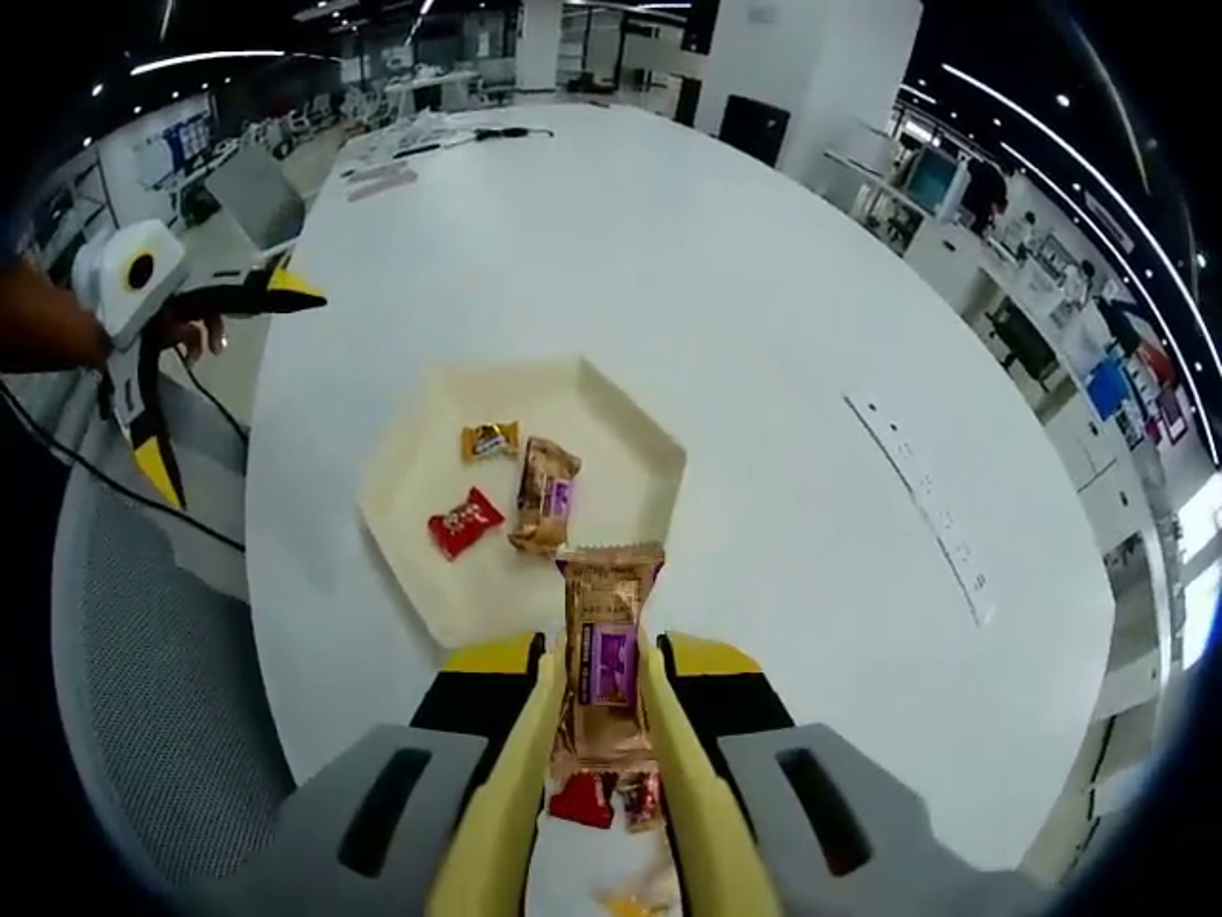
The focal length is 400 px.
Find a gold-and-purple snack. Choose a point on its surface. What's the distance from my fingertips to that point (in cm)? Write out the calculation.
Where the fingertips would meet: at (639, 624), depth: about 12.8 cm
Gold-and-purple snack: at (548, 469), depth: about 25.8 cm
Ahead = object depth - fingertip depth = 25.8 - 12.8 = 13.0 cm
Right of the fingertips: about -4.8 cm
Down from the fingertips: about -5.0 cm
Total distance = sqrt(ahead^2 + right^2 + down^2) = sqrt(13.0^2 + (-4.8)^2 + (-5.0)^2) = 14.7 cm
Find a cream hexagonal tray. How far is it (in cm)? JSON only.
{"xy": [489, 593], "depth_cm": 23.5}
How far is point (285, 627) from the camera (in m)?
0.20
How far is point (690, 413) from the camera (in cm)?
33.3
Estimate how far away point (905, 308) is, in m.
0.53
